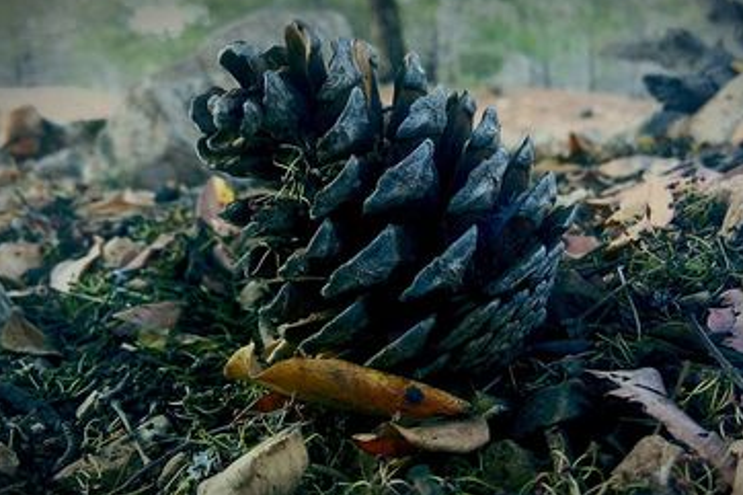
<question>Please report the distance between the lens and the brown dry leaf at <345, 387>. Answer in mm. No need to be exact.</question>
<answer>209</answer>
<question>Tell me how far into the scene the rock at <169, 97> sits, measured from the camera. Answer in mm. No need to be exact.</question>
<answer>715</answer>
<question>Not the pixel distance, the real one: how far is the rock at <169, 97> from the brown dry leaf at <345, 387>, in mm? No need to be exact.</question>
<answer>552</answer>
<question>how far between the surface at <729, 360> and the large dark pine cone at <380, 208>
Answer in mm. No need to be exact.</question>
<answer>87</answer>
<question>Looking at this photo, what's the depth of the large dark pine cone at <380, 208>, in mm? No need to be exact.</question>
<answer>209</answer>
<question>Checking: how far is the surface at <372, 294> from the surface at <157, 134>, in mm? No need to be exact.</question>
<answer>494</answer>
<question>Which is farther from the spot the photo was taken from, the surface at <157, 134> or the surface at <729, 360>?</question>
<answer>surface at <157, 134></answer>
